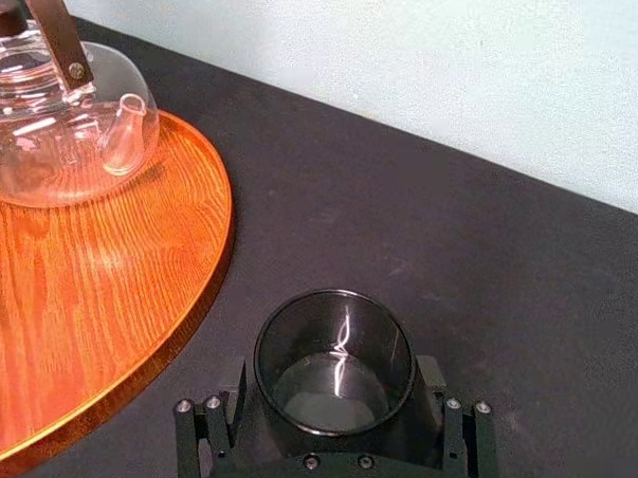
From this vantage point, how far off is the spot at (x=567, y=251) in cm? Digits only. 28.4
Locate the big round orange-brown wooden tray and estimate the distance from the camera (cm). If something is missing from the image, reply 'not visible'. (x=81, y=300), 25.1 centimetres
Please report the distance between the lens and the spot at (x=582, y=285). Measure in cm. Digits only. 26.4
